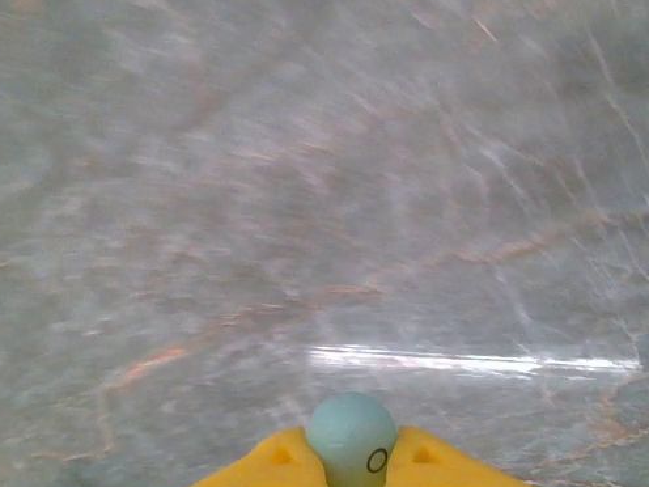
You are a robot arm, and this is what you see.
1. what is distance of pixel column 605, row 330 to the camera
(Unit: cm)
I'd say 15.4 centimeters.
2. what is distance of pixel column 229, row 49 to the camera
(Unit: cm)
I'd say 18.8 centimeters.
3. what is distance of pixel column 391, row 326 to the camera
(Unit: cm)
I'd say 19.0 centimeters.
